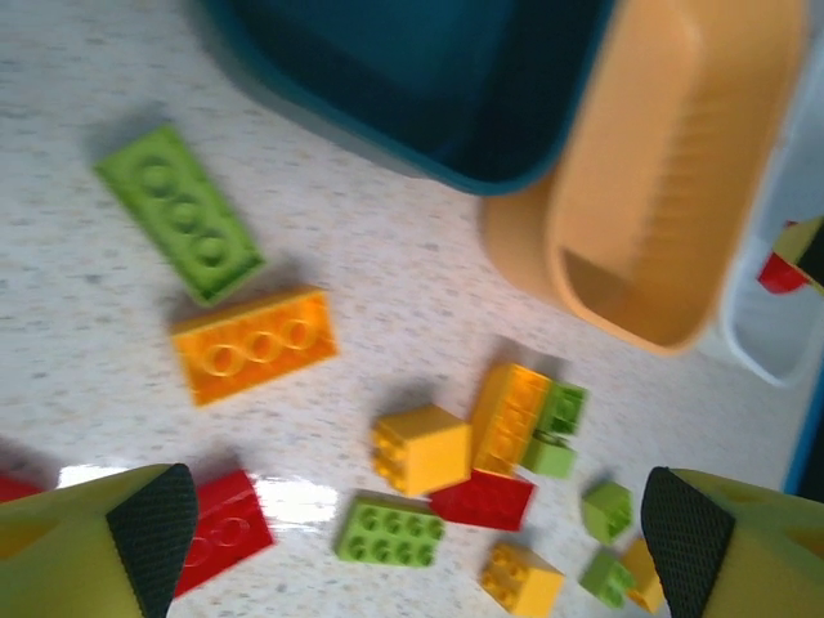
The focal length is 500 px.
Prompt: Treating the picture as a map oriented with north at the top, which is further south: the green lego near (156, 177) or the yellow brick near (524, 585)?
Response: The yellow brick.

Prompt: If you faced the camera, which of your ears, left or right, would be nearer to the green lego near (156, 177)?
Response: Right.

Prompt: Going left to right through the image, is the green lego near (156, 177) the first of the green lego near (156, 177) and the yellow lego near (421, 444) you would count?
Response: Yes.

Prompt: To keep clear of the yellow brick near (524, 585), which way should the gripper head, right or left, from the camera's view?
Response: Left.

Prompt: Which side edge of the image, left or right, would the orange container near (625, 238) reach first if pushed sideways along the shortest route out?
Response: Right.

